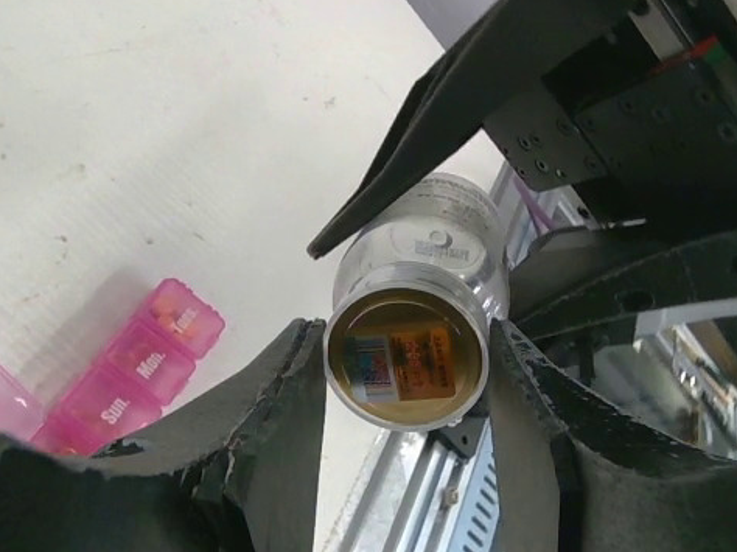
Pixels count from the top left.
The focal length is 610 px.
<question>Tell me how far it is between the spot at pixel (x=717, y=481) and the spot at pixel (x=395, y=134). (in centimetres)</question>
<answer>Just about 18.8cm.</answer>
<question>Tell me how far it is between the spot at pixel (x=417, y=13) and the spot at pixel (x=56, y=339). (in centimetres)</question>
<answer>Just about 51.1cm.</answer>
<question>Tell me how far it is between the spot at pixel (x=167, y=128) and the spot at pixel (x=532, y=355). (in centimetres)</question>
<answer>Just about 30.9cm.</answer>
